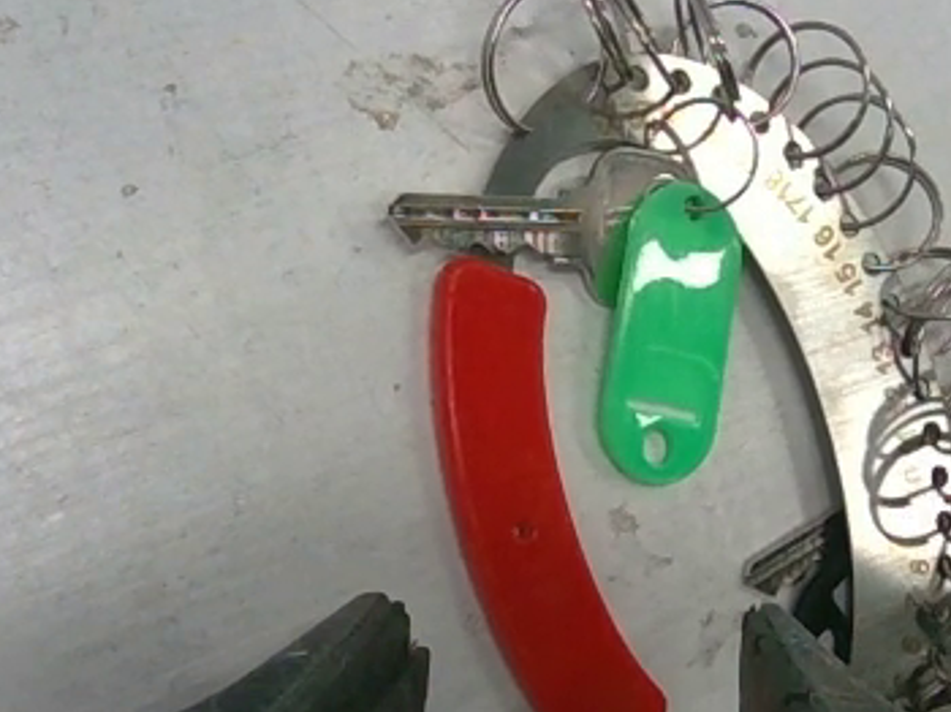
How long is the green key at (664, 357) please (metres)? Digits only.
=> 0.050
